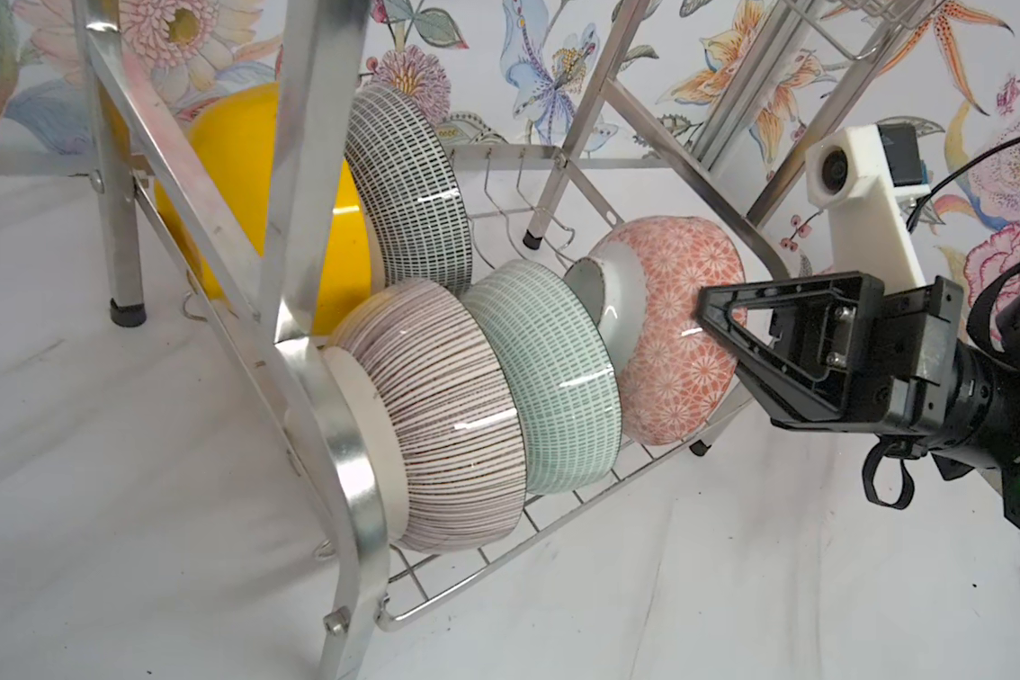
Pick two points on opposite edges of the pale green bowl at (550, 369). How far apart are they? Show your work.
Real size ≈ 10.2 cm
Opposite edges: (511, 262), (589, 484)
Size in the image = √((589 - 511)² + (484 - 262)²) = 235 px
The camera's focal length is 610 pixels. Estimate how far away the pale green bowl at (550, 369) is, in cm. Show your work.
Distance from the camera = focal length × real size / size in the image = 610 × 10.2 / 235 = 26.5 cm
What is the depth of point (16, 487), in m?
0.268
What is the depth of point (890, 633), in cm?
46.0
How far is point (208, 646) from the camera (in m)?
0.266
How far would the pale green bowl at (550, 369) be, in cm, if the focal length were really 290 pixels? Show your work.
Distance from the camera = focal length × real size / size in the image = 290 × 10.2 / 235 = 12.6 cm
